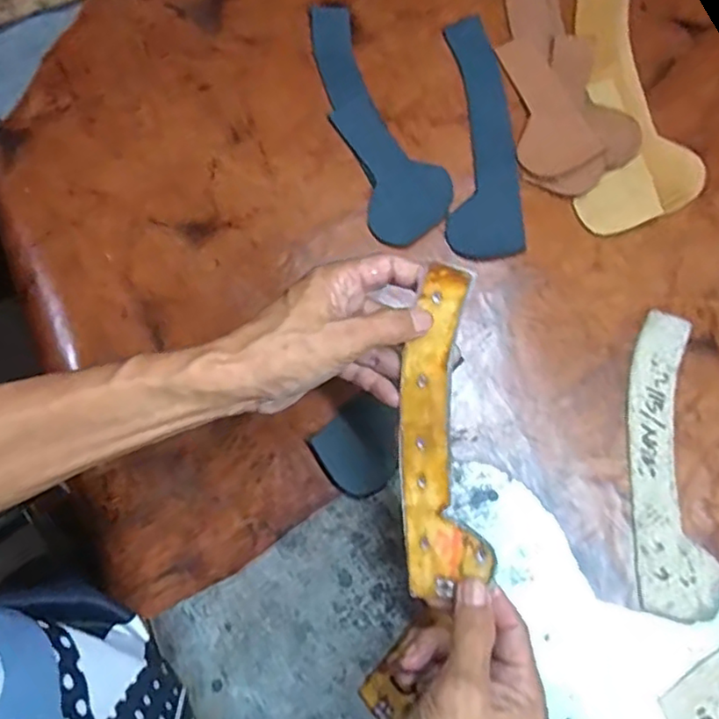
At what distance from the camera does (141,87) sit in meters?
0.518

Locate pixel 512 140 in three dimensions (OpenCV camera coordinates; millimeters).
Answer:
(122, -176, 506)

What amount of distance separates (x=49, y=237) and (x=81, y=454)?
8.98 inches

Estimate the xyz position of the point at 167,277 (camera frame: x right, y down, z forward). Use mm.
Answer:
(-152, -64, 492)

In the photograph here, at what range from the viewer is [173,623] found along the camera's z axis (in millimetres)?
439

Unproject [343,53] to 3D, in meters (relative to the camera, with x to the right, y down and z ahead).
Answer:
(-0.013, -0.257, 0.521)

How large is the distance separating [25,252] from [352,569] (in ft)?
1.140

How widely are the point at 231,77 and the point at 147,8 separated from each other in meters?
0.103

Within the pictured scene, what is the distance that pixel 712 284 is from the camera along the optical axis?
48.6cm

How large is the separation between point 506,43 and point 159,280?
0.343m

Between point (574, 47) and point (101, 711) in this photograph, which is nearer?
point (101, 711)

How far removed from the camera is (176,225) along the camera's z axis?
500 mm

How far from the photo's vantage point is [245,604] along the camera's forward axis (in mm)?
446

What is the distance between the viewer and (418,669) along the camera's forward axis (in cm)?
38.0

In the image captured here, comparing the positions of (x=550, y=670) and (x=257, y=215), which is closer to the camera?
(x=550, y=670)

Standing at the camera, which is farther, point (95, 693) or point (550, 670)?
point (550, 670)

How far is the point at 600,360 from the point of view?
480 mm

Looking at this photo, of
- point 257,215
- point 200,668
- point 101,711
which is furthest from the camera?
point 257,215

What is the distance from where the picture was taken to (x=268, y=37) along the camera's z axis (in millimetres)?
530

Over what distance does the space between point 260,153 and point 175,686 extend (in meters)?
0.389

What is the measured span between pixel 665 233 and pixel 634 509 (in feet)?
0.677

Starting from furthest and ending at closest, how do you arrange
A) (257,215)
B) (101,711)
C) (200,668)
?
(257,215), (200,668), (101,711)

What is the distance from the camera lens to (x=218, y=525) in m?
0.454
